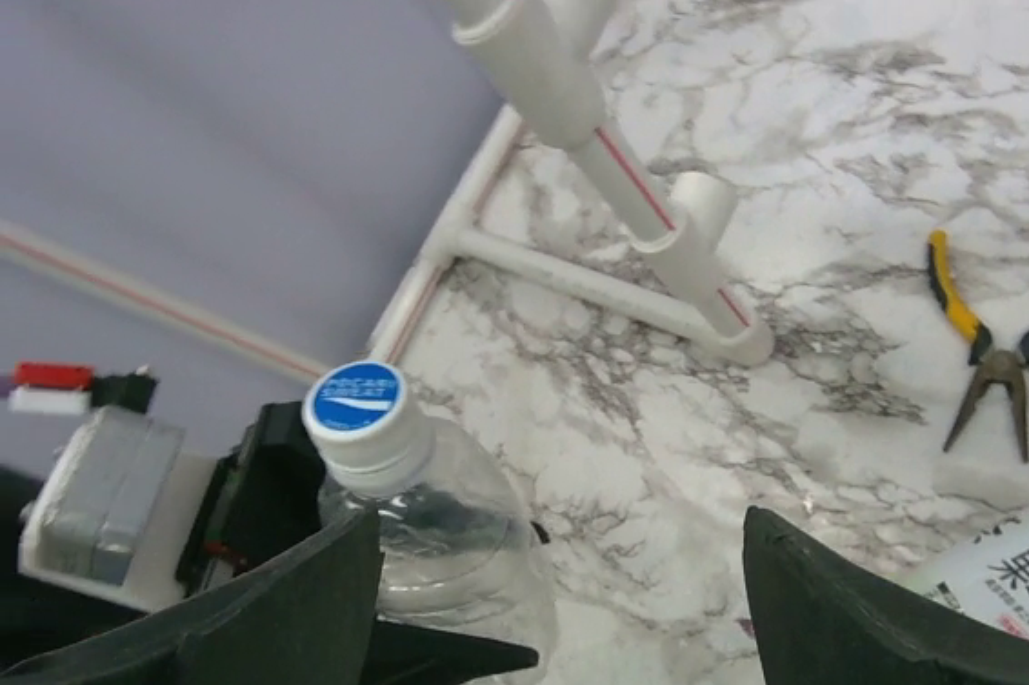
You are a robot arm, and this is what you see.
**Question:** How much jaw opening does the white cap at pixel (366,422) require in cm? Roughly is fine. Answer in JSON.
**Answer:** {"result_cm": 3}

**Question:** which one closer to camera, the yellow-handled pliers at pixel (1000,367) or the white cap at pixel (366,422)? Answer in JSON.
**Answer:** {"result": "white cap"}

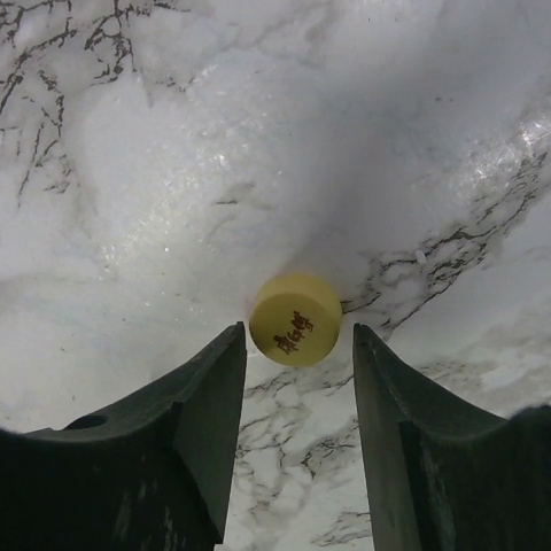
**Question:** How much jaw opening does the small round yellow cap at pixel (295,320) require in cm? Roughly is fine. Answer in JSON.
**Answer:** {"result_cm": 3}

